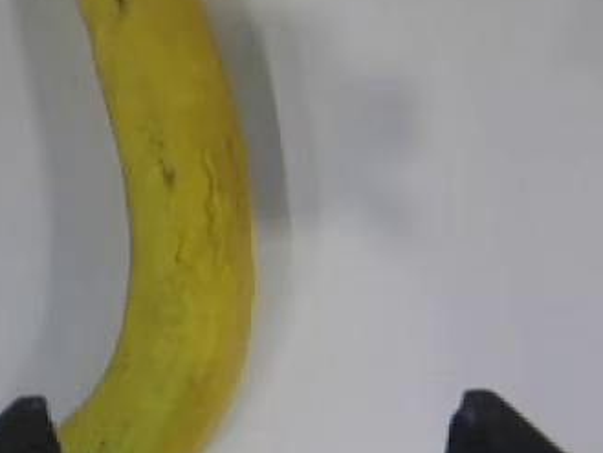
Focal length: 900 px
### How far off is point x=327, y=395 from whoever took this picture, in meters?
Approx. 0.272 meters

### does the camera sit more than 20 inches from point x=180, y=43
Nope

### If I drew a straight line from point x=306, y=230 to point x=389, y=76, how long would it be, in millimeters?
Approx. 53 millimeters

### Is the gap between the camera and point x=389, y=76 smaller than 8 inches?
Nope

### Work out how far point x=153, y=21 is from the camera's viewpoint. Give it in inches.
Approx. 9.3 inches

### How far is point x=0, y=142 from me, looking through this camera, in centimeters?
Approx. 27.3 centimeters

